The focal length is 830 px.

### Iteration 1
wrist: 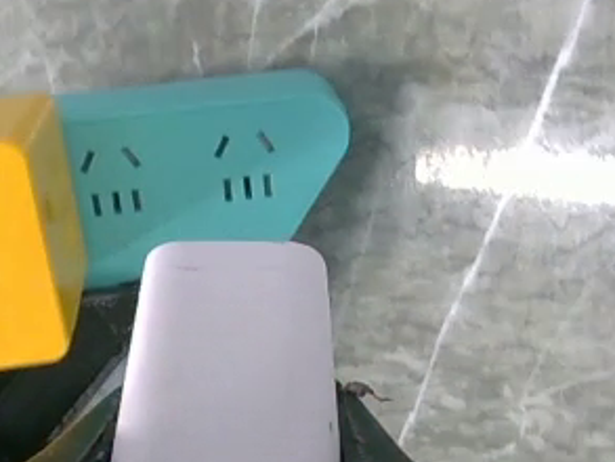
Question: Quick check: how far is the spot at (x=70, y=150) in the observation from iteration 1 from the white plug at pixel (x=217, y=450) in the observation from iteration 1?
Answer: 16.7 cm

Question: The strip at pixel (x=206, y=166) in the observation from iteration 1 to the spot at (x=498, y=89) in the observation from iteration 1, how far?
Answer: 9.2 cm


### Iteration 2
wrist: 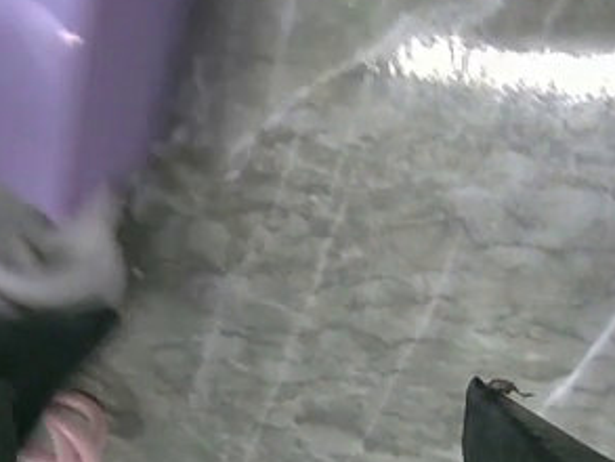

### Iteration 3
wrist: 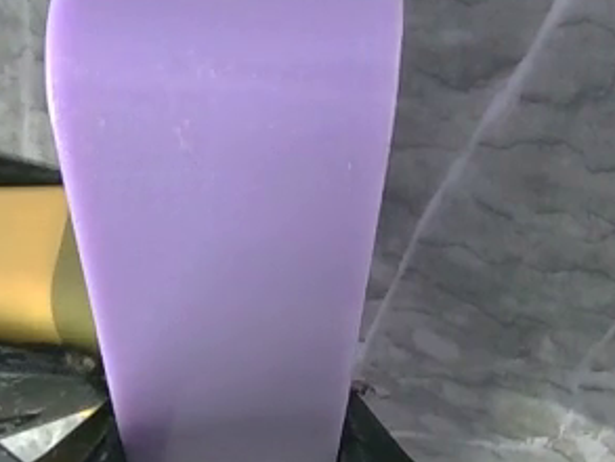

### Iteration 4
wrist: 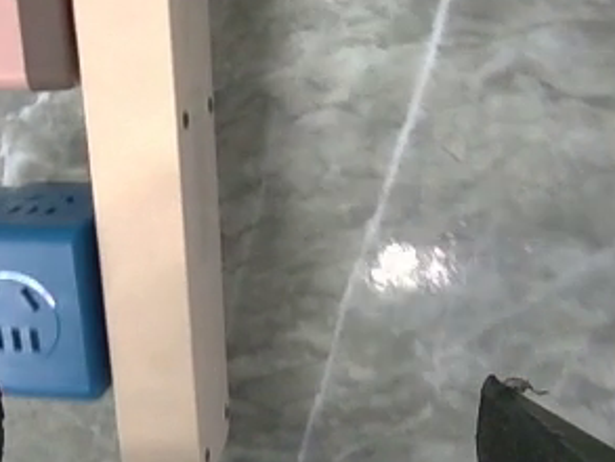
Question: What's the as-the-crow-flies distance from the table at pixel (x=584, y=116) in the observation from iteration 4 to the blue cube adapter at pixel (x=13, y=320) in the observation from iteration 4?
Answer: 18.3 cm

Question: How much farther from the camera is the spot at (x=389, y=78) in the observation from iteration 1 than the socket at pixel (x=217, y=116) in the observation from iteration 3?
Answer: 19.9 cm


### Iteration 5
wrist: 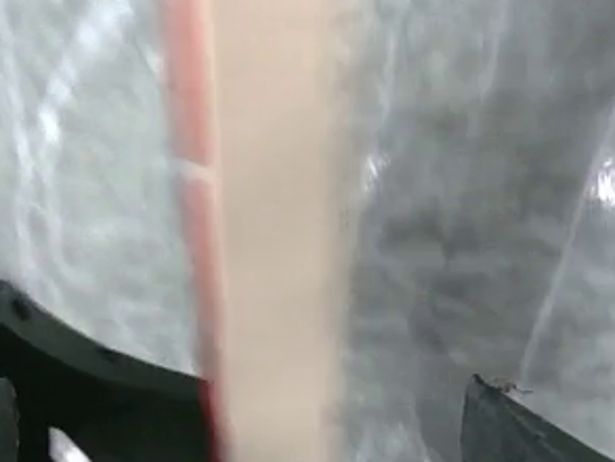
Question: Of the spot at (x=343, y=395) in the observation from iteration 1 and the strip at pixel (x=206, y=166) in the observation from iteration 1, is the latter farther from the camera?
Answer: Yep

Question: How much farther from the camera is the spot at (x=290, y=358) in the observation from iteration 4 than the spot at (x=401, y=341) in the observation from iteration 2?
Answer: 5.8 cm

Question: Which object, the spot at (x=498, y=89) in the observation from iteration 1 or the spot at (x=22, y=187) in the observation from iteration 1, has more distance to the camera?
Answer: The spot at (x=498, y=89) in the observation from iteration 1

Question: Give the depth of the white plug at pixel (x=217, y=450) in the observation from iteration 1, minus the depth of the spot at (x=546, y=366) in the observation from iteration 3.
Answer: -3.7 cm

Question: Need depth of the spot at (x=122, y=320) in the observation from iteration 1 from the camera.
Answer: 27.0 cm

